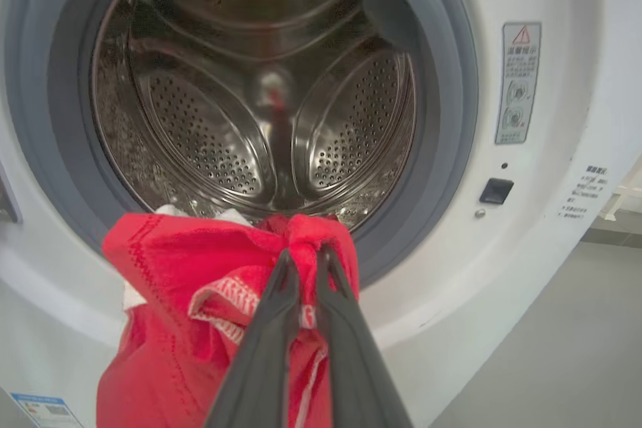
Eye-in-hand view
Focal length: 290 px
The true length of the grey sticker, not its pixel size, is 3.2 inches.
The distance from the steel drum to the grey sticker is 17.2 inches.
The depth of the grey sticker is 7.7 inches.
